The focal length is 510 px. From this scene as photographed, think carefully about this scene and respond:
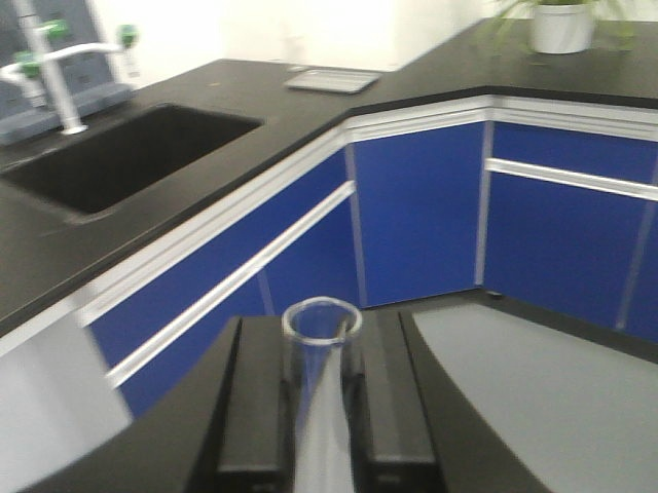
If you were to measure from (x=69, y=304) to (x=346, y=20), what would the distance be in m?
1.061

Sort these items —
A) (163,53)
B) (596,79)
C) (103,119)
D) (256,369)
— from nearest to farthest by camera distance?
(256,369) → (596,79) → (103,119) → (163,53)

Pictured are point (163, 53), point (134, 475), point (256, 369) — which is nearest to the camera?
point (134, 475)

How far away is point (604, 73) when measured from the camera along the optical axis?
1224 millimetres

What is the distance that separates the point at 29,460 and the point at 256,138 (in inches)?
33.96

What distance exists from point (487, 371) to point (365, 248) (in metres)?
0.487

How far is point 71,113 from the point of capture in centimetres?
125.4

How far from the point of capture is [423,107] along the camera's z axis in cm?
126.2

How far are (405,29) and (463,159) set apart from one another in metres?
0.399

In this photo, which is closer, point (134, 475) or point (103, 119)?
point (134, 475)

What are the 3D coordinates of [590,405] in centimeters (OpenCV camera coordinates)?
(70.0, 46.8, 131.9)

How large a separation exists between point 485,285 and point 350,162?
0.619 metres

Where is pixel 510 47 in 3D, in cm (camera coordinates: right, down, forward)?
(55.6, -51.3, 148.5)

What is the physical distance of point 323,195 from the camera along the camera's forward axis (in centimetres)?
126.9

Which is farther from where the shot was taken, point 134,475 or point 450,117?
point 450,117

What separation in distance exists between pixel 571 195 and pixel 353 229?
563 millimetres

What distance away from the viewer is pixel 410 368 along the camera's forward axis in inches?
4.06

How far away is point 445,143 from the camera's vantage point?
132.8 cm

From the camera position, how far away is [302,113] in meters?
1.221

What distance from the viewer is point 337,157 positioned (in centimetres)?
128.5

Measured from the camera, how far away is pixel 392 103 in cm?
123.1

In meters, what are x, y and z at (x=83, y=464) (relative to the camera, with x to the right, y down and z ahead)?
(-0.032, 0.033, 0.070)

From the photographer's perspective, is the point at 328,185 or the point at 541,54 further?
the point at 541,54
